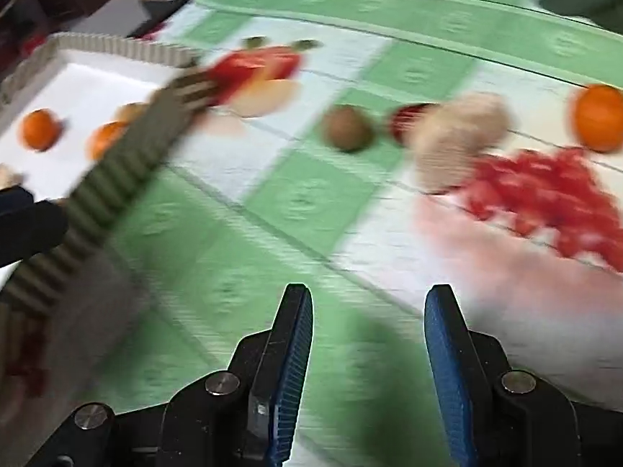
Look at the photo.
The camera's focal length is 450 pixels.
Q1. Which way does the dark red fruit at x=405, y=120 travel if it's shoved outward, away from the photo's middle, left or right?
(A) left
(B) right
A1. (B) right

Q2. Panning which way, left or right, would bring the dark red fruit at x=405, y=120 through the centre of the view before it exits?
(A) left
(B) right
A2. (B) right

